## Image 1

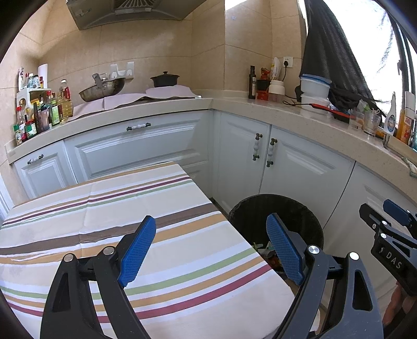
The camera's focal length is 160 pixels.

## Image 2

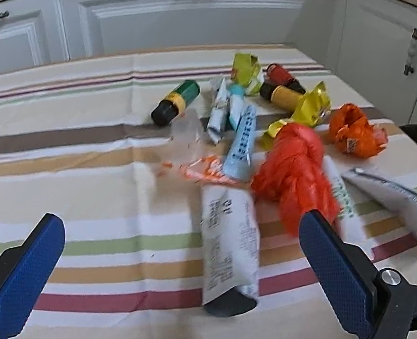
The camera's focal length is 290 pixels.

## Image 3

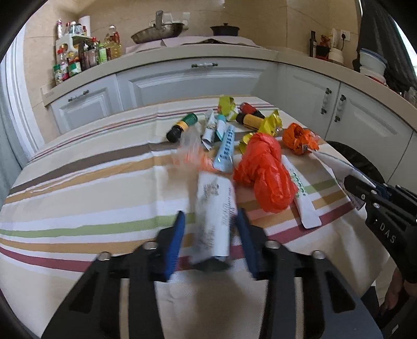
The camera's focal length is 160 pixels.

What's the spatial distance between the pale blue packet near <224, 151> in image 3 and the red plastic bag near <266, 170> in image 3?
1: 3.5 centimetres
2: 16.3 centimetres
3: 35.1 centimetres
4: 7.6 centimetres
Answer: 4
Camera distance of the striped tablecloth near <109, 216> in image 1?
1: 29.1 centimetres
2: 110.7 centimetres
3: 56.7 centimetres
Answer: 1
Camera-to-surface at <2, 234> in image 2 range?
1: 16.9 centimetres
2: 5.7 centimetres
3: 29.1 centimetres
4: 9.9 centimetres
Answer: 1
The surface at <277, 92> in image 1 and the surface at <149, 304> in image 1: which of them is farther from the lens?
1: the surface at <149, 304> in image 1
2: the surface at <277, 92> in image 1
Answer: 2
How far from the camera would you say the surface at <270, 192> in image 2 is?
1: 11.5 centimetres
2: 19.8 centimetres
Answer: 2
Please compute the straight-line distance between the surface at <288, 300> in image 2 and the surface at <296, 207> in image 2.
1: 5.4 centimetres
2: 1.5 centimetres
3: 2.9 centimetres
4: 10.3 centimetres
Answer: 1
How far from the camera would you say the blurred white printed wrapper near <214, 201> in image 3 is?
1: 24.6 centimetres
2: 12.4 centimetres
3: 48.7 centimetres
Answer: 2
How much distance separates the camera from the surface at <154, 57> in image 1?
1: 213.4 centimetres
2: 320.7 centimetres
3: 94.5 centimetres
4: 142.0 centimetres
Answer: 3
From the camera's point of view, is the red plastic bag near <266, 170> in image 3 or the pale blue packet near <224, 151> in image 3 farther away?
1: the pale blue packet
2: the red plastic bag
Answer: 1
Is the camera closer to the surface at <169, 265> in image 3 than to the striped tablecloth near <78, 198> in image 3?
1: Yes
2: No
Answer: 1
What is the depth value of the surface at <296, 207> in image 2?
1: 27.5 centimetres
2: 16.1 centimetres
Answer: 2
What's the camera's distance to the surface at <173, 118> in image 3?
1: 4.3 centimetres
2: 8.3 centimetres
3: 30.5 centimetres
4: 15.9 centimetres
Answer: 3
